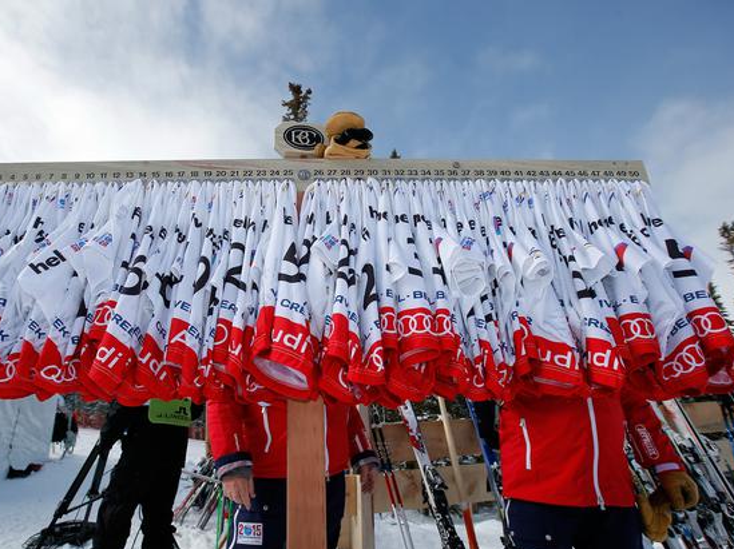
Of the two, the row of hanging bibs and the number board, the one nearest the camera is the row of hanging bibs.
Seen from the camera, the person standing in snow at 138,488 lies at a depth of 2.57 m.
